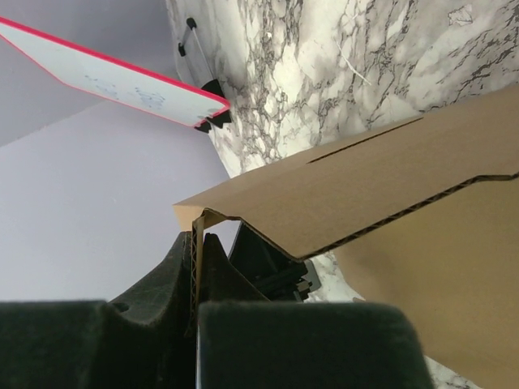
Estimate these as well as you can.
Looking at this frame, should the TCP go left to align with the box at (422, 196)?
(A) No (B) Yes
A
